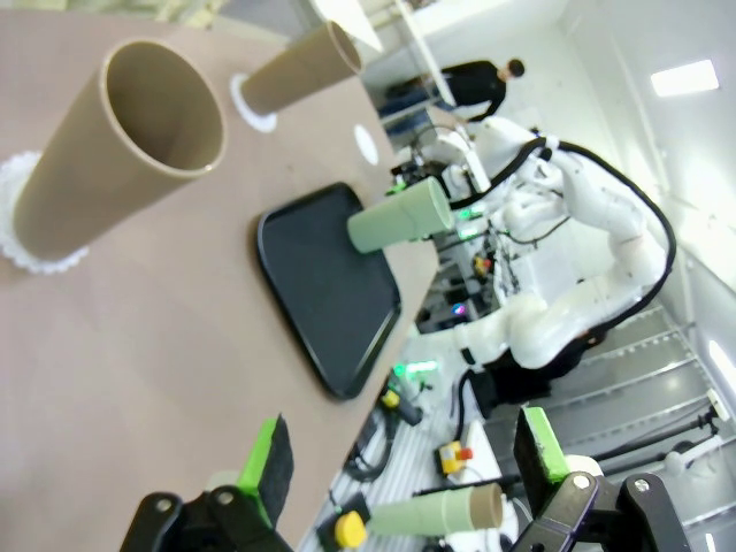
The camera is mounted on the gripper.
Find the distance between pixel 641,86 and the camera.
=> 3.01 m.
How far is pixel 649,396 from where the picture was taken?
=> 3.15 m.
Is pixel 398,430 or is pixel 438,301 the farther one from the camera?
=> Pixel 438,301.
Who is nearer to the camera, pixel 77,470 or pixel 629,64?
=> Pixel 77,470.
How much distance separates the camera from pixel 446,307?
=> 3.06 m.
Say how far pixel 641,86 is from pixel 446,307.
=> 2.80 m.
